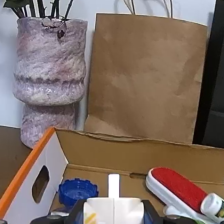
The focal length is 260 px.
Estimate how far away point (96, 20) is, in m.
0.44
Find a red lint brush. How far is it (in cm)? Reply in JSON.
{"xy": [179, 191], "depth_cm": 34.5}
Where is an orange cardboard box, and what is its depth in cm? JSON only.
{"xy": [19, 188], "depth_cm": 25.4}
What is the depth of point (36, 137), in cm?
45.7
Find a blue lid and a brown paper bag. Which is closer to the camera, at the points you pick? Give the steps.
Blue lid: pixel (78, 190), depth ≈ 33.9 cm
Brown paper bag: pixel (147, 80), depth ≈ 43.9 cm
Depths: 33.9 < 43.9
Closer to the camera: blue lid
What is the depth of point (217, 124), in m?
0.41
